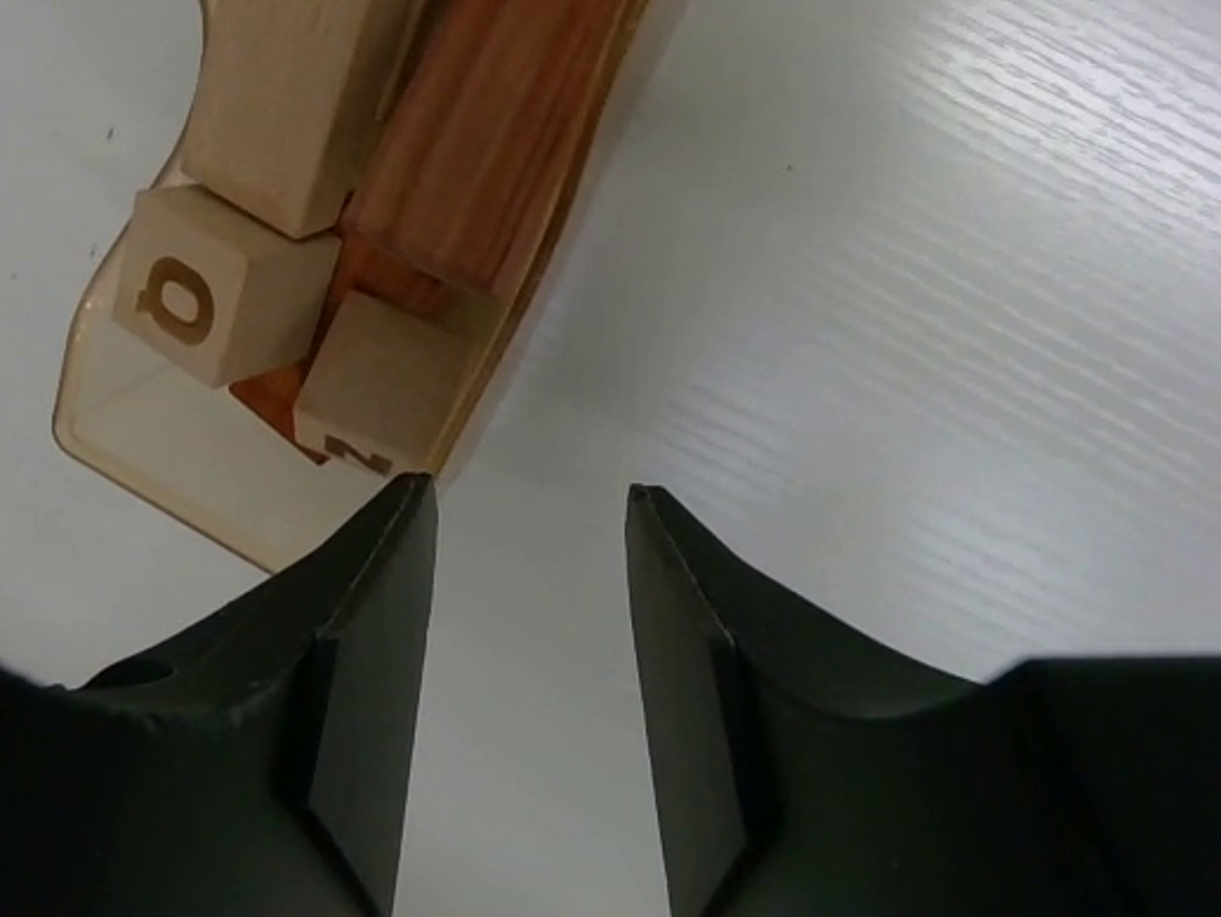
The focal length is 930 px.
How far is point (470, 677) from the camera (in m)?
0.274
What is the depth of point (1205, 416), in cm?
18.9
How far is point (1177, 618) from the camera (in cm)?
20.6
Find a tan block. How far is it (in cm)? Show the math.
Pixel: (222, 295)
Edges: (124, 259), (316, 323)
Span in pixels = sqrt((316 - 124)^2 + (323 - 259)^2) = 202 px
Actual span: about 3.8 cm
Distance = focal length * actual span / span in pixels = 930 * 3.8 / 202 = 17.5 cm
